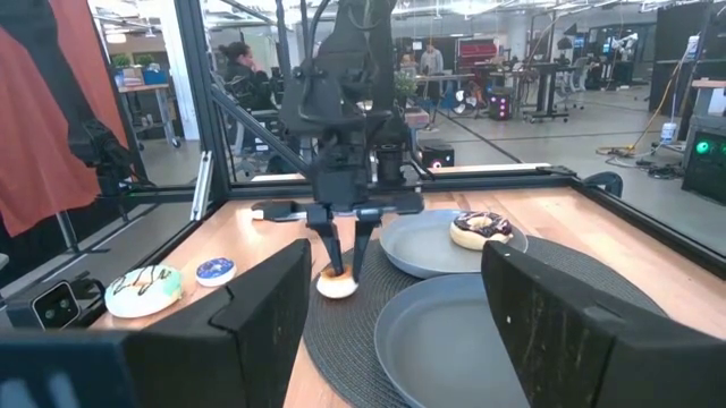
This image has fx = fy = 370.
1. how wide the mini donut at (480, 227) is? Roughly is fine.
~8 centimeters
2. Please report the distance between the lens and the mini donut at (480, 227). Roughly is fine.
~51 centimeters
